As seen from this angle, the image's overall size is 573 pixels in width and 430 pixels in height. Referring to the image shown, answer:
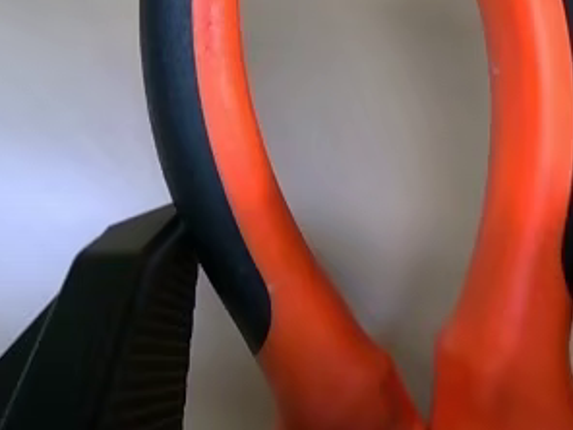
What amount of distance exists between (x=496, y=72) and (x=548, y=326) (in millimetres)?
31

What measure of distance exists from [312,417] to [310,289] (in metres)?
0.014

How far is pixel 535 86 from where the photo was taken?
0.088 meters

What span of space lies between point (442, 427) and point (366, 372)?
0.013 meters

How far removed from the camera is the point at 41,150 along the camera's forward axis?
5.64 inches

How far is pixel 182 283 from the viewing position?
88 millimetres

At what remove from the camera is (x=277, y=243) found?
0.085 m

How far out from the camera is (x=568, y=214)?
88mm

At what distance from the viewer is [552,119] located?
0.087 meters

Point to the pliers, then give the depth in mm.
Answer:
(515, 194), 89 mm

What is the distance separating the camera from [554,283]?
89mm

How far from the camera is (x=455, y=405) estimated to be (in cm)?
9.0

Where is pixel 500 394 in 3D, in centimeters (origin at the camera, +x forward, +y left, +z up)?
(8.8, -2.5, -2.0)

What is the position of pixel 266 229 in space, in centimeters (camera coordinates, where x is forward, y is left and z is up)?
(8.5, 0.2, -0.1)

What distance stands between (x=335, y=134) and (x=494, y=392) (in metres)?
0.062
